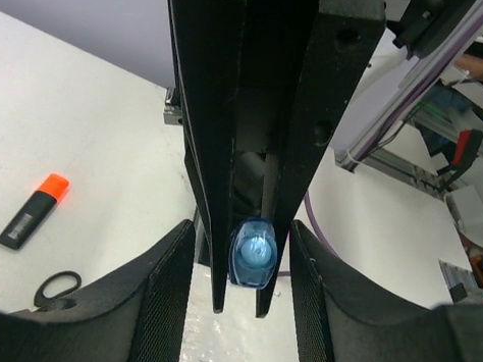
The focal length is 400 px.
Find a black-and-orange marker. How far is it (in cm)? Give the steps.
Location: (50, 192)
Edges: (6, 245), (62, 177)
Span in the image = sqrt((62 - 6)^2 + (245 - 177)^2) = 88 px
True span: about 10.4 cm
Distance = focal length * true span / span in the image = 400 * 10.4 / 88 = 47.3 cm
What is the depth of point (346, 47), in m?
0.12
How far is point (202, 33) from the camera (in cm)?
11.7
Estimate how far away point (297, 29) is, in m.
0.13
